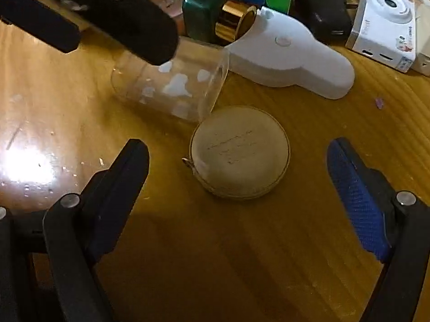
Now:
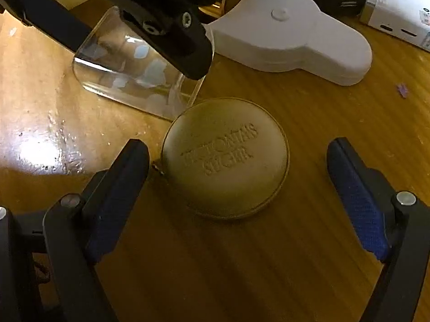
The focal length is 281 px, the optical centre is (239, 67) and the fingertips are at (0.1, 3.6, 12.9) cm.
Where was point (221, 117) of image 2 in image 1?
[237, 120]
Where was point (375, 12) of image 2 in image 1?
[358, 39]
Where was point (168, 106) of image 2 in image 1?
[195, 111]
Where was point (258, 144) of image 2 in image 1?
[266, 141]
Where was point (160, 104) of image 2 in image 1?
[185, 110]
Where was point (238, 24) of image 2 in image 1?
[248, 48]
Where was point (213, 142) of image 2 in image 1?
[232, 139]
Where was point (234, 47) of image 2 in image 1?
[244, 66]
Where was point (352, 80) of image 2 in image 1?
[338, 94]
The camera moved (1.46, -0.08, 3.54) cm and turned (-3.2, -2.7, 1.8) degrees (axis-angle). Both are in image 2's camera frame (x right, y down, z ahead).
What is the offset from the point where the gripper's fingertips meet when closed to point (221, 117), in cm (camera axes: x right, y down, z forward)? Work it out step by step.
Match in image 1: (237, 120)
Lens distortion: small
With the camera's turn undone = (237, 120) rotated by (3.2, 2.7, -1.8) degrees = (252, 104)
Disparity in x = 252 - 221 = 31 px
Pixels from centre = 252 - 239 = 13 px
Depth = (focal length * move right - pixels from centre * move ahead) / disparity = (281 * 1.46 - 13 * 3.54) / 31 = (410.26 - 46.02) / 31 = 364.24 / 31 = 11.7 cm
Right of the camera = (x - centre x) * depth / focal length = (221 - 239) * 11.7 / 281 = -0.7 cm
Down from the camera = (y - centre y) * depth / focal length = (117 - 67) * 11.7 / 281 = 2.1 cm
From the fingertips = (right, down, depth) - fingertips = (-0.7, 2.1, 11.7) - (0.1, 3.6, 12.9) = (-0.8, -1.5, -1.2) cm
Between the fingers? no
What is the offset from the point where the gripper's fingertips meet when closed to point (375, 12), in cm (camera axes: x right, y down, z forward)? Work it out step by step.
Match in image 1: (358, 39)
Lens distortion: too large to triangulate
Depth by eye ≈ 15.6 cm
Right of the camera ≈ 8.4 cm
Down from the camera ≈ -3.4 cm
From the fingertips = (right, down, depth) - fingertips = (8.4, -3.4, 15.6) - (0.1, 3.6, 12.9) = (8.3, -7.0, 2.7) cm
Between the fingers? no
